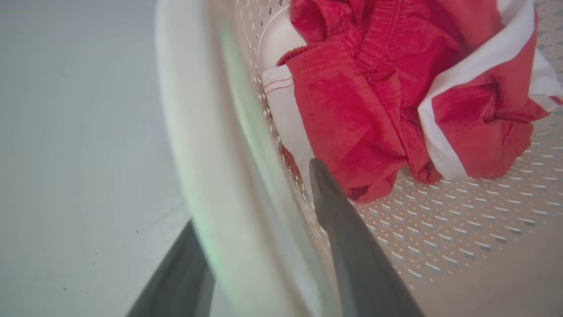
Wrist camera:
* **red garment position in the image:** column 360, row 110
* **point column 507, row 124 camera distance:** 172mm.
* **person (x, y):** No person visible.
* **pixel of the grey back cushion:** Grey back cushion not visible.
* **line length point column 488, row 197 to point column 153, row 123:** 303mm.
